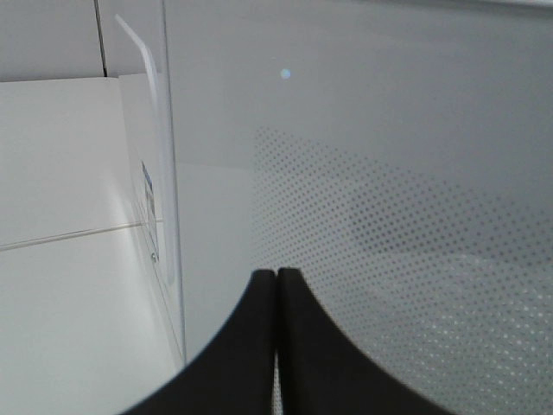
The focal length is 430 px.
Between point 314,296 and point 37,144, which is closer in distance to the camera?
point 314,296

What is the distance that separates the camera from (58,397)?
0.27 meters

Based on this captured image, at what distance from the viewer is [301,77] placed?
0.13m

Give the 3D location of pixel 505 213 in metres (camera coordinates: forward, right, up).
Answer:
(0.104, 0.056, -0.006)

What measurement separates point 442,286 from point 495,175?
0.04 m

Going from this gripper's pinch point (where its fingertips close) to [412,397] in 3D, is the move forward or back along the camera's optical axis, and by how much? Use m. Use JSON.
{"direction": "back", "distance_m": 0.057}

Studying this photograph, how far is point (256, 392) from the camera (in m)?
0.06

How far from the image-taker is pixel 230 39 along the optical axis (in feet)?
0.45

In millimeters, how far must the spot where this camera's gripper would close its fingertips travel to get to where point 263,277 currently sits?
14

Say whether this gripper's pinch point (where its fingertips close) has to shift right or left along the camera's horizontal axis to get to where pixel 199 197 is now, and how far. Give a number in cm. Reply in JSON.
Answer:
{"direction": "left", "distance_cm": 3.2}

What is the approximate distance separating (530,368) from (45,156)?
600 millimetres

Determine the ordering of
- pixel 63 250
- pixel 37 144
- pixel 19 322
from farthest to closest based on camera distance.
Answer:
pixel 37 144, pixel 63 250, pixel 19 322

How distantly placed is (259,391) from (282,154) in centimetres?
8.8

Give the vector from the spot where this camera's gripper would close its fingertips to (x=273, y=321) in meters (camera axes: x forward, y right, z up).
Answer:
(-0.028, 0.000, 0.003)

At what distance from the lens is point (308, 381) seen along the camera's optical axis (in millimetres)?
67

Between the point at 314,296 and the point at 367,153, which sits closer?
the point at 314,296

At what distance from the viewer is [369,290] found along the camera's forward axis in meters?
0.14

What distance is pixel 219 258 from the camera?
18.6 cm

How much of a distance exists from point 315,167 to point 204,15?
0.06m

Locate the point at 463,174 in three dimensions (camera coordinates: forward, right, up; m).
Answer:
(0.107, 0.047, 0.004)

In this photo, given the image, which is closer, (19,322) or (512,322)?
(512,322)

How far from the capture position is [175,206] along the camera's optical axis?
19.1cm

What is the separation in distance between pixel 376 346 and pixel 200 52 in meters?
0.12

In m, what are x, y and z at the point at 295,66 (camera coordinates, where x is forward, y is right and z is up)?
(0.126, 0.006, 0.036)

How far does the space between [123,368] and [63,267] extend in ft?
0.43

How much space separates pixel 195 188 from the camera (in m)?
0.18

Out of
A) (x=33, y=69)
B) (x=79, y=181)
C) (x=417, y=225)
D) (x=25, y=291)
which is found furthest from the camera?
(x=33, y=69)
